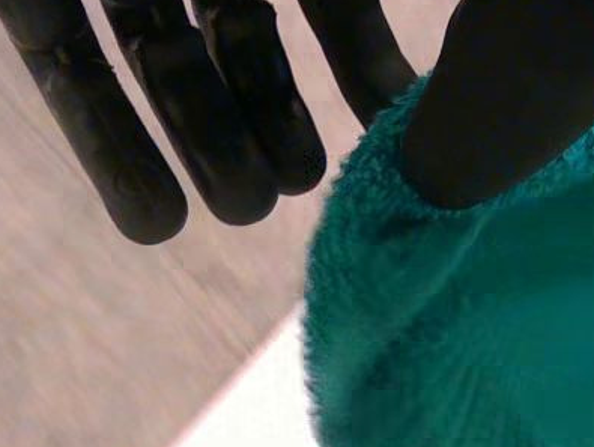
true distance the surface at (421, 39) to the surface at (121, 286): 0.565m.
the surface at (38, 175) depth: 0.615m.
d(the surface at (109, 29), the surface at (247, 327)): 0.376m.
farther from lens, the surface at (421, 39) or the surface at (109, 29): The surface at (421, 39).
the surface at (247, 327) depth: 0.708m.
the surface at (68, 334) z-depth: 0.614m.
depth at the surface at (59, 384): 0.605m.
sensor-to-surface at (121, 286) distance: 0.644m.
